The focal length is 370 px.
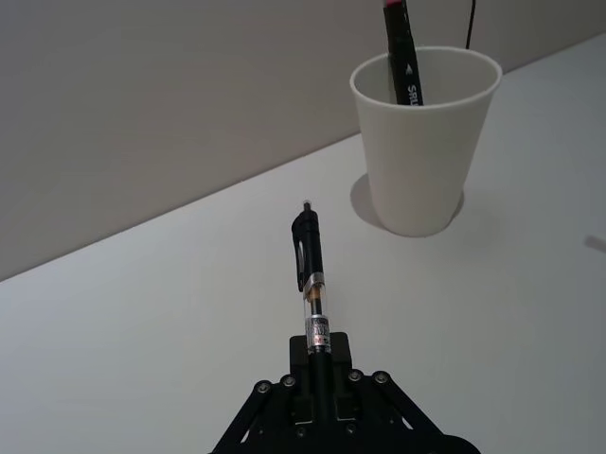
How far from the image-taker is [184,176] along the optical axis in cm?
34.6

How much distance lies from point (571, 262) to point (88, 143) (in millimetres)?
363

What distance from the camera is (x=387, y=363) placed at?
0.699 feet

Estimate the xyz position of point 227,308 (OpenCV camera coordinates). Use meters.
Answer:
(-0.053, 0.061, 0.258)

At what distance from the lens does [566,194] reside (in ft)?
0.99

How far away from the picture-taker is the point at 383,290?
0.25 meters

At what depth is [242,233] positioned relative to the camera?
316mm

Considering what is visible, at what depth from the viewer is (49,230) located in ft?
1.03

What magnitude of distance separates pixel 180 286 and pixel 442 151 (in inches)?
8.11

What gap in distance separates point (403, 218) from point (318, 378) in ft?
0.51

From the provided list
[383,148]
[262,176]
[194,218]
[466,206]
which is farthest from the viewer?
[262,176]

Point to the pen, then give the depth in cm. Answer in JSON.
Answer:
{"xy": [308, 274], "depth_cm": 18.5}

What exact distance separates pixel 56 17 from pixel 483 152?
0.36 meters

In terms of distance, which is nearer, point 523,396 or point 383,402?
point 383,402

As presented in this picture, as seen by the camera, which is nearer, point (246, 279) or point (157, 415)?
point (157, 415)

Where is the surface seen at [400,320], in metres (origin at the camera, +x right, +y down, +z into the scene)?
(0.060, 0.062, 0.234)

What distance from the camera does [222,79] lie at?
1.024ft

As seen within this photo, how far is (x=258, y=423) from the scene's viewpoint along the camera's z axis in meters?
0.13

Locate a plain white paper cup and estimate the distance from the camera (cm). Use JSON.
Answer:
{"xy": [420, 150], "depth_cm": 22.6}
